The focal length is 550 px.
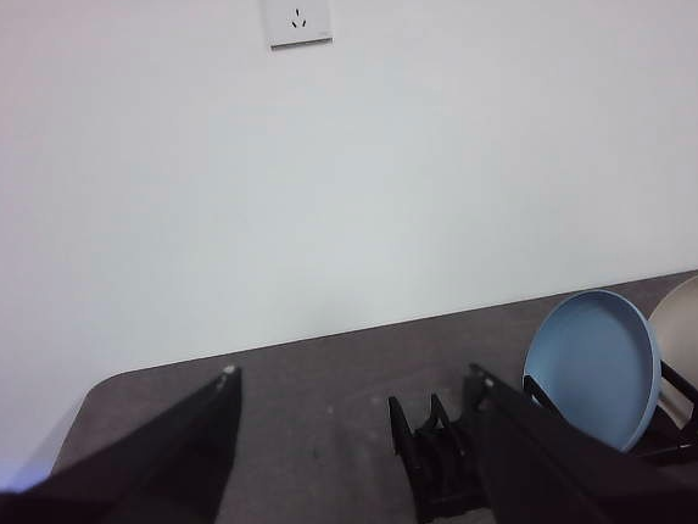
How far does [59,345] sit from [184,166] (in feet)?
1.205

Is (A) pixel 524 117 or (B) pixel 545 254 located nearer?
(A) pixel 524 117

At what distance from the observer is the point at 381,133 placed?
842 millimetres

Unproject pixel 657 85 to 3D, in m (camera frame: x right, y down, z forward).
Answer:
(0.481, -0.275, 0.868)

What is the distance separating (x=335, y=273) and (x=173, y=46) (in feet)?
1.347

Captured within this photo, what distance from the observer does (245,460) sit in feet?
2.312

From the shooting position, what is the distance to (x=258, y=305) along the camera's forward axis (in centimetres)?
92.5

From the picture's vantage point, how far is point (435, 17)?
792 millimetres

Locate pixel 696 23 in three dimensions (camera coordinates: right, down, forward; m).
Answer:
(0.525, -0.361, 0.840)

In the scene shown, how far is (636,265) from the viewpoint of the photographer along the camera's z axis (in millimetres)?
988

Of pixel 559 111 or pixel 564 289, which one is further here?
pixel 564 289

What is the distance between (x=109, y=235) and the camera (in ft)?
2.784

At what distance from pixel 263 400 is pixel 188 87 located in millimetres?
461

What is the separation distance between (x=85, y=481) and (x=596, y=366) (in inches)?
25.09

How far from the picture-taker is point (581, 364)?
64.6 centimetres

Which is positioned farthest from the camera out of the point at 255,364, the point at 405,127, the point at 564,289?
the point at 564,289

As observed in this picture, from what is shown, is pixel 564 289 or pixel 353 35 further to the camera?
pixel 564 289

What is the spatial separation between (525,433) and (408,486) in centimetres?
58.7

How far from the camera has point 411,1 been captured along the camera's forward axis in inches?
30.68

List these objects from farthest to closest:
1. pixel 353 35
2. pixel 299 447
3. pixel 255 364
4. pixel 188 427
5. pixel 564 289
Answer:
pixel 564 289 → pixel 255 364 → pixel 353 35 → pixel 299 447 → pixel 188 427

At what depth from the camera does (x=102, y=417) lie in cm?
82.9

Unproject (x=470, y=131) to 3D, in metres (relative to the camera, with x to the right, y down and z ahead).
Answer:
(0.188, -0.202, 0.858)

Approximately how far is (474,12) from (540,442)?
2.675 feet
